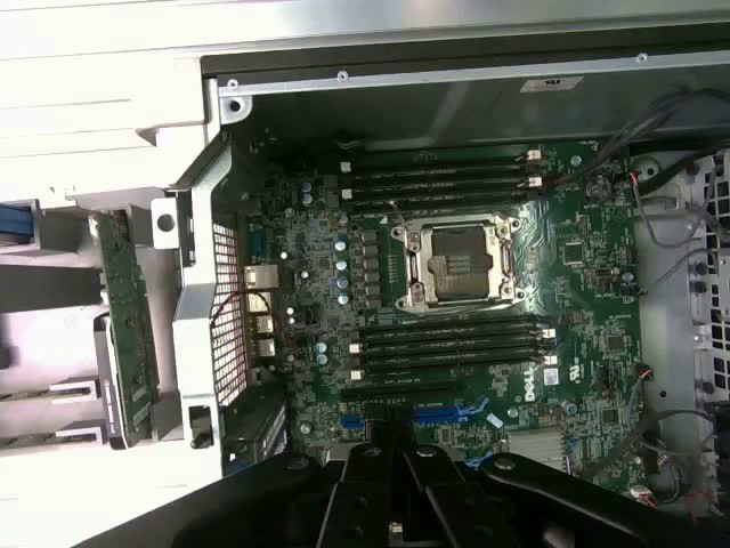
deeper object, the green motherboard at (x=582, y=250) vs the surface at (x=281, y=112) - The green motherboard at (x=582, y=250).
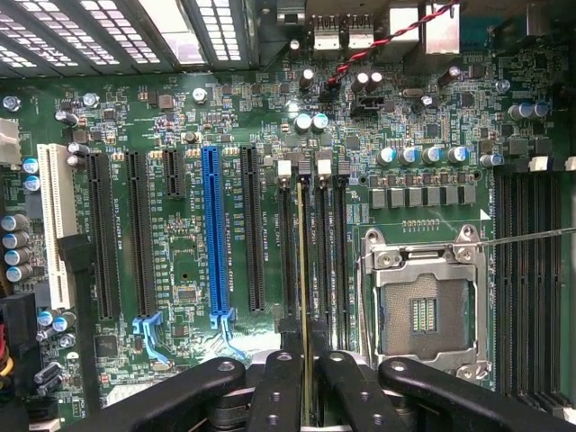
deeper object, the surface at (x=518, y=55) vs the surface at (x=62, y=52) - The surface at (x=518, y=55).
